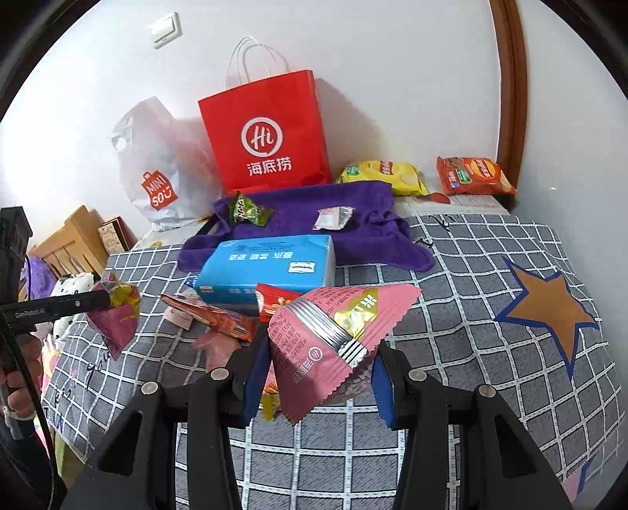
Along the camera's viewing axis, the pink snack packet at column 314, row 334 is 0.09 metres out.
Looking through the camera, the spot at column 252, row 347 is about 0.10 metres away.
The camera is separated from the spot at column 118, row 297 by 0.17 metres.
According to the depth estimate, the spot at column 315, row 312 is 0.10 metres from the camera.
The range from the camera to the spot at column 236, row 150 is 0.44 metres.
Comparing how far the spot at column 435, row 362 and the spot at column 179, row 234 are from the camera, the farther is the spot at column 179, row 234.
